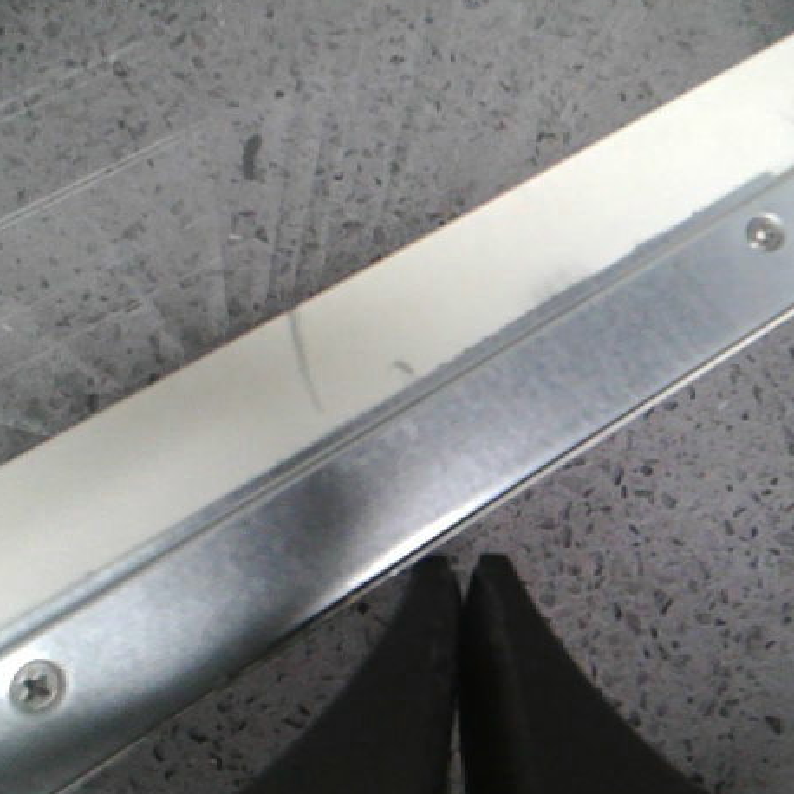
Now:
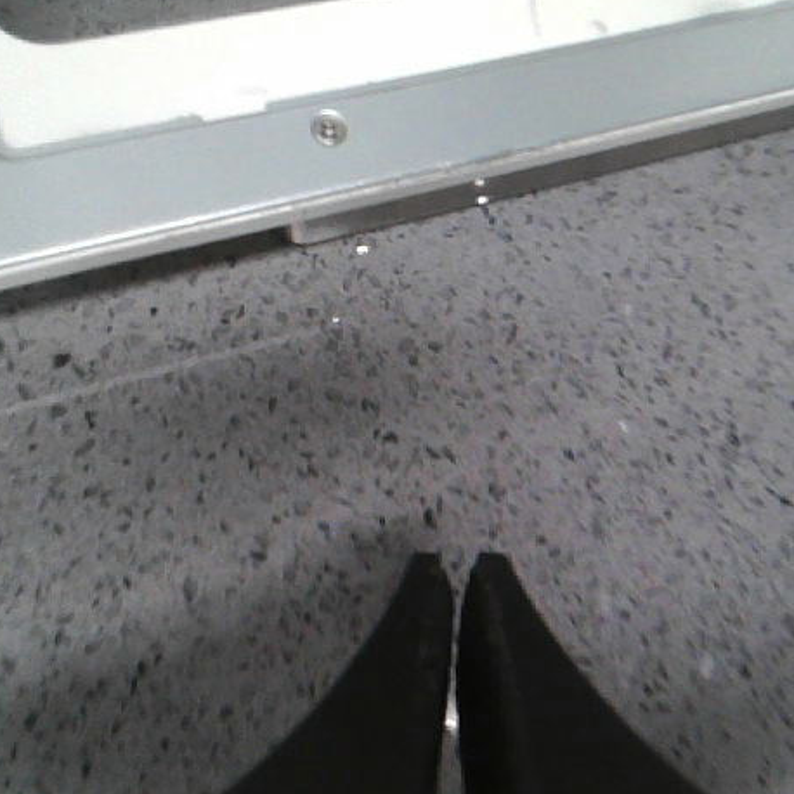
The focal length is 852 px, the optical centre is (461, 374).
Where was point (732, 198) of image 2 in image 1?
[637, 458]
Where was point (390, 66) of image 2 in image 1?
[117, 537]
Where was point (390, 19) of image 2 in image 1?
[103, 460]
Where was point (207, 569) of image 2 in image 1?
out of view
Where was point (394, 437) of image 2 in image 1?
out of view
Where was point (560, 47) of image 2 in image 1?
[358, 419]
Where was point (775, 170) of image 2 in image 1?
[687, 399]
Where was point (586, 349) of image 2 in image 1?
hidden
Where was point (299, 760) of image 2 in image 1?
on the gripper
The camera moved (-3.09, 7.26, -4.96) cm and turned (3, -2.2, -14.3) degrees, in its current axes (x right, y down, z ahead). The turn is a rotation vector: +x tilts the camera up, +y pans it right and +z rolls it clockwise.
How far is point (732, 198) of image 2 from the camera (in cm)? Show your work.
In image 1: (637, 458)
Lens distortion: small
Without the rotation = (637, 458) rotated by (-3, 2.2, 14.3) degrees = (640, 550)
Shift in y = 550 − 198 = 352 px
Pixels from centre = 550 − 374 = 176 px
Depth = (focal length × move down − pixels from centre × move ahead) / shift = (852 × 7.26 − 176 × (-4.96)) / 352 = (6185.52 − (-872.96)) / 352 = 7058.48 / 352 = 20.1 cm
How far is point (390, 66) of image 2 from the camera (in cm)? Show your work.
In image 1: (117, 537)
Lens distortion: small
Without the rotation = (117, 537) rotated by (-3, 2.2, 14.3) degrees = (117, 495)
Shift in y = 495 − 66 = 429 px
Pixels from centre = 495 − 374 = 121 px
Depth = (focal length × move down − pixels from centre × move ahead) / shift = (852 × 7.26 − 121 × (-4.96)) / 429 = (6185.52 − (-600.16)) / 429 = 6785.68 / 429 = 15.8 cm
